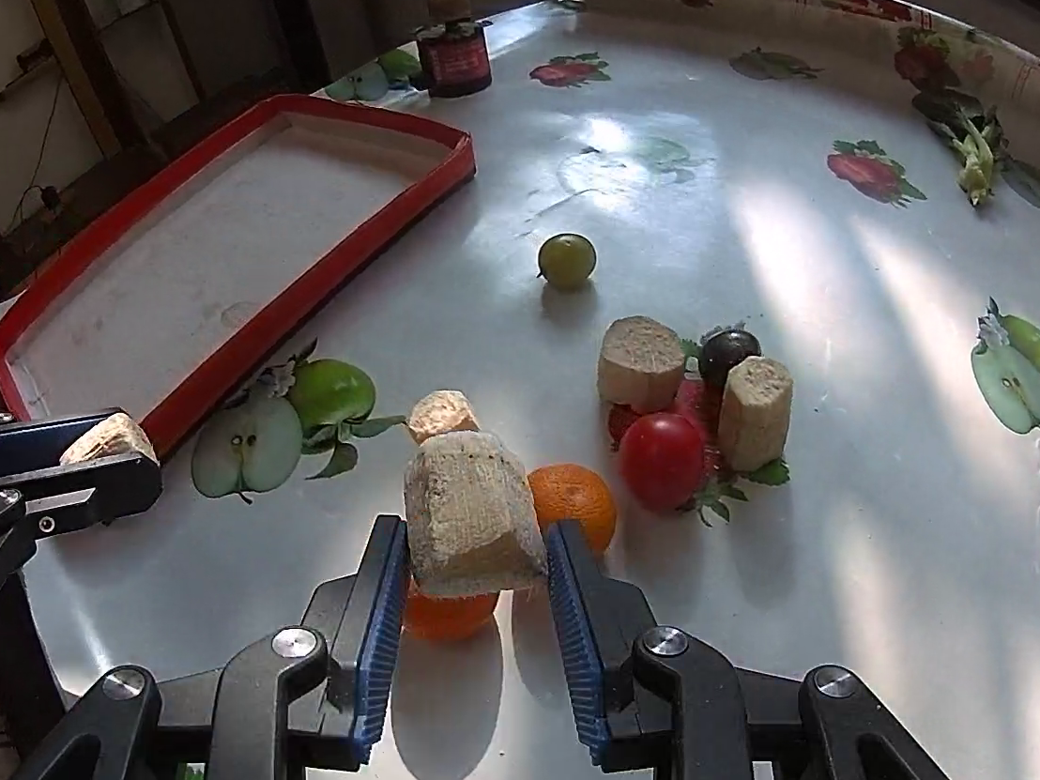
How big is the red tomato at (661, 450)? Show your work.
Real size ≈ 3.3 cm
Edge pixels: (661, 412), (661, 510)
Apparent size = 510 - 412 = 98 px
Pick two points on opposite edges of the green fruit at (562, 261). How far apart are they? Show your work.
Real size ≈ 2.7 cm
Edge pixels: (538, 261), (595, 261)
Apparent size = 595 - 538 = 57 px
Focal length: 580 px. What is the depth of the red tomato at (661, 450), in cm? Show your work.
Distance = focal length × real size / apparent size = 580 × 3.3 / 98 = 19.5 cm
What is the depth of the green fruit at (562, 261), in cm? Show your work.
Distance = focal length × real size / apparent size = 580 × 2.7 / 57 = 27.5 cm
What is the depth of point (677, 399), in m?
0.224
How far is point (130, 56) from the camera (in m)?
1.529
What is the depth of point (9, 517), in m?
0.109
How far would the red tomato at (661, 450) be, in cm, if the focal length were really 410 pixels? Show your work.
Distance = focal length × real size / apparent size = 410 × 3.3 / 98 = 13.8 cm
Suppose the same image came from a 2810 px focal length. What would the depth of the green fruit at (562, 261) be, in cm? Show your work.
Distance = focal length × real size / apparent size = 2810 × 2.7 / 57 = 133.1 cm
